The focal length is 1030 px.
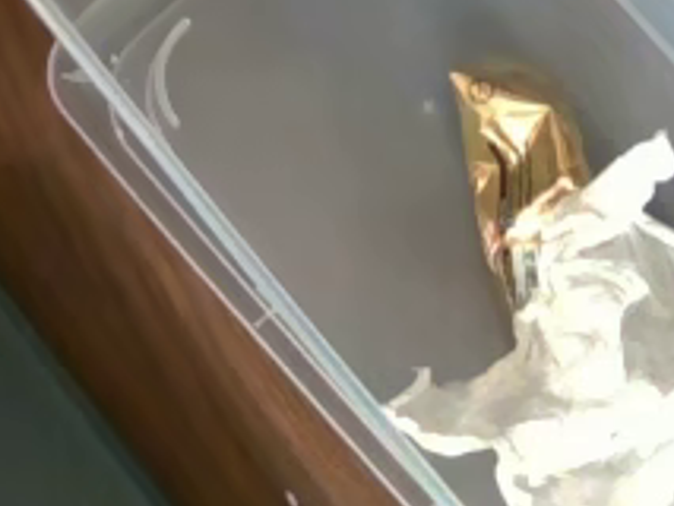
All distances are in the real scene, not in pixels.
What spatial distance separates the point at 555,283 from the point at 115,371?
0.481 feet

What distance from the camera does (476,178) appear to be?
352 millimetres

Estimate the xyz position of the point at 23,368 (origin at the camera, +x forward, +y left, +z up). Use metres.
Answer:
(0.338, 0.104, -0.038)

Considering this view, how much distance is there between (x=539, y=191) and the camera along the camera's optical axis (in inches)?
13.15

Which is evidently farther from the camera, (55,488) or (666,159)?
(55,488)

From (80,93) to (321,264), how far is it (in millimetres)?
102

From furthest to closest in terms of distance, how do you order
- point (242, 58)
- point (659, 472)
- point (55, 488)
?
point (242, 58), point (55, 488), point (659, 472)

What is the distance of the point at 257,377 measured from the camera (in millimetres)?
349

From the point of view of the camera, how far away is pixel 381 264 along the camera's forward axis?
1.171 ft

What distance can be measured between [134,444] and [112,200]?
8.3 centimetres

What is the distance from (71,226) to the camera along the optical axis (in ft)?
1.139

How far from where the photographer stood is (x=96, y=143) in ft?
1.148

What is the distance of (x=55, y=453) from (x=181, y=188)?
13.0cm

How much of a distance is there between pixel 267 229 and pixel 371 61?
0.231 ft

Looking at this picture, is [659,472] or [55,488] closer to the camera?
[659,472]

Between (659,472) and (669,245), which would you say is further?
(669,245)

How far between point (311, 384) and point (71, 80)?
0.436 feet

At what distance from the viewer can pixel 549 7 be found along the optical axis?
1.224 ft

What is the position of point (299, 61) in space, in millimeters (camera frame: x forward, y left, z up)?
(362, 14, 68)

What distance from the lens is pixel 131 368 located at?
0.344m

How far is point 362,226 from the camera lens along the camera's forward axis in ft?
1.174

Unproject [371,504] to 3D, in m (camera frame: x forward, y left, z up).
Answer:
(0.349, -0.011, -0.084)

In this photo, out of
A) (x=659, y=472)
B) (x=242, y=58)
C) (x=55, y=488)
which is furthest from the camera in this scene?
(x=242, y=58)
